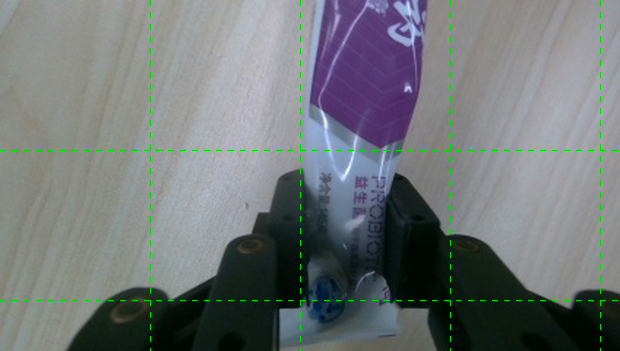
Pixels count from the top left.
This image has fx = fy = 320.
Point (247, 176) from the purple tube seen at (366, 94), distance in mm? 61 millimeters.
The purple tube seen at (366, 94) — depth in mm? 76 millimeters.
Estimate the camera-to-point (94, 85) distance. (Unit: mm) 116 millimeters.
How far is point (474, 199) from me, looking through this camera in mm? 128 millimeters.
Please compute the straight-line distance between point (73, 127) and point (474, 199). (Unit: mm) 157 millimeters.
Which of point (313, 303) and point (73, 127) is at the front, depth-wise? Point (313, 303).
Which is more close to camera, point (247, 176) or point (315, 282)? Point (315, 282).
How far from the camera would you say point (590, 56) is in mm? 120 millimeters.
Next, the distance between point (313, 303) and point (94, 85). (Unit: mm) 109 millimeters.
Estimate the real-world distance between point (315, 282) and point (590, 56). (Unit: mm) 134 millimeters.
